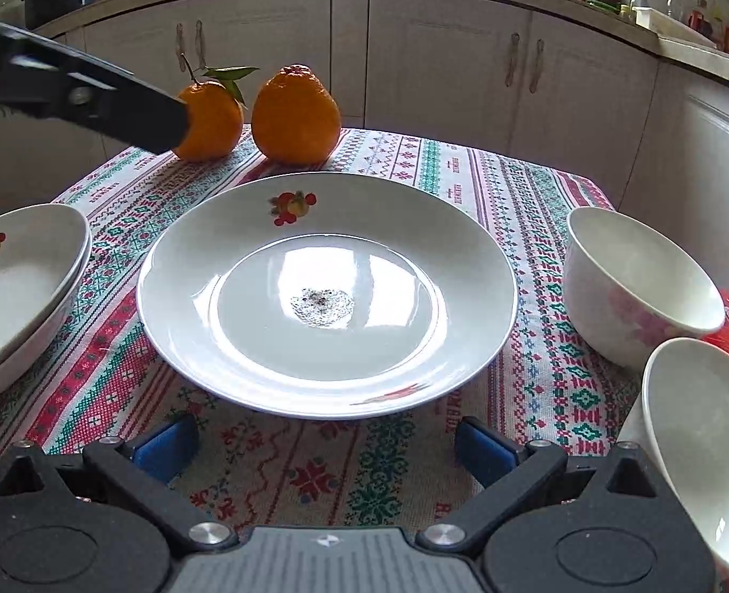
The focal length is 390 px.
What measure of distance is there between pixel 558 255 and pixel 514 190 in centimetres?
10.3

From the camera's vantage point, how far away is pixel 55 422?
0.133 metres

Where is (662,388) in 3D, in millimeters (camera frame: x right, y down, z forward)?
(126, 35, 129)

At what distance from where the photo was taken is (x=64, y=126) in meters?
0.964

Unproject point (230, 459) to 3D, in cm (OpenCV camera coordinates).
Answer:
(-5.0, 6.1, 13.6)

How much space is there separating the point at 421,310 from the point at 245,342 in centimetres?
8.9

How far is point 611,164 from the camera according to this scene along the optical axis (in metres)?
0.899

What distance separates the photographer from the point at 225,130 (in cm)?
33.6

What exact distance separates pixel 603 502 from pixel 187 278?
0.195 metres

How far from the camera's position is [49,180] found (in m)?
1.101

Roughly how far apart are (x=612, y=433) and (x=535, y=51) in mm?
939

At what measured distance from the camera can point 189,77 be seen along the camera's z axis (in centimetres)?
88.5

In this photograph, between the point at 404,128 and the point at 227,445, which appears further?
the point at 404,128

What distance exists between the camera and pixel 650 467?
7.1 cm

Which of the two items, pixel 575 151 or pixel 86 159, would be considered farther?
pixel 86 159

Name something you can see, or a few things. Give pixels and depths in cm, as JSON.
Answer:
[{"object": "large plate", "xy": [328, 294], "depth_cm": 21.2}, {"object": "patterned tablecloth", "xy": [529, 216], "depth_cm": 31.5}]

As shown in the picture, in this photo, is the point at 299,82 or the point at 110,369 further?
the point at 299,82

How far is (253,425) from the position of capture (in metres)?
0.149
